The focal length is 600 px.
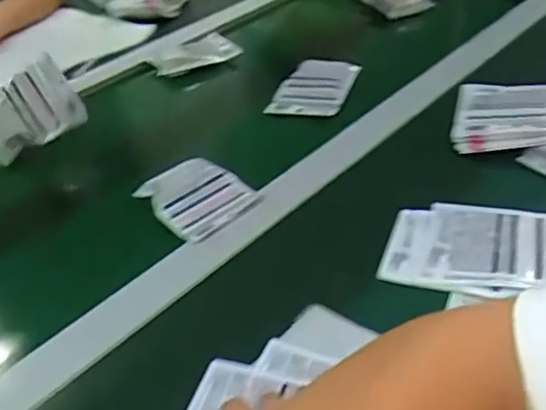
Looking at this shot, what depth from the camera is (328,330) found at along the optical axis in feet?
1.583

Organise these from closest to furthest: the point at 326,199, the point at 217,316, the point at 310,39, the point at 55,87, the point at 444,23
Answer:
1. the point at 217,316
2. the point at 326,199
3. the point at 55,87
4. the point at 444,23
5. the point at 310,39

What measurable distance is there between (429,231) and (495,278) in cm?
8.1

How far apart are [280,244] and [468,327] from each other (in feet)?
1.189

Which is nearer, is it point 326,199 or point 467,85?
point 326,199

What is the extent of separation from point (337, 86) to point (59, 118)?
36.6 cm

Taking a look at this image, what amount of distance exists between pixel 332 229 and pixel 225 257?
0.120 meters

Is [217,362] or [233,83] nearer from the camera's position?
[217,362]

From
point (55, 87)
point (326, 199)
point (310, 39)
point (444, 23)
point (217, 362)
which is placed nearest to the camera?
point (217, 362)

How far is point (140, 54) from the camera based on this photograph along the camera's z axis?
3.139 ft

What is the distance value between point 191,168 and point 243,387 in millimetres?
300

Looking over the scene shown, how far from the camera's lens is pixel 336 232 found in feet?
2.068

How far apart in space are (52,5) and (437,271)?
0.918 meters

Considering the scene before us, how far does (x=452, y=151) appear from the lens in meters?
0.672

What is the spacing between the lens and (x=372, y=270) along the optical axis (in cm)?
62.5

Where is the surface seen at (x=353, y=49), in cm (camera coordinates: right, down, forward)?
(16.1, -31.2, 121.3)

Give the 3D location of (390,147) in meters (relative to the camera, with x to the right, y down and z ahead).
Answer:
(0.135, -0.066, 0.689)

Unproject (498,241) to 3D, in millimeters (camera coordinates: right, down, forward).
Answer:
(207, 34, 548)

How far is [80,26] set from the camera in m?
1.137

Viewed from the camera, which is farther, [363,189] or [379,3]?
[379,3]

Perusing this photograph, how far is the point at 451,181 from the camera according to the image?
646 mm

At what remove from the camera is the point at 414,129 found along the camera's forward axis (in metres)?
0.711

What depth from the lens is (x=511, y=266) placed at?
519 millimetres
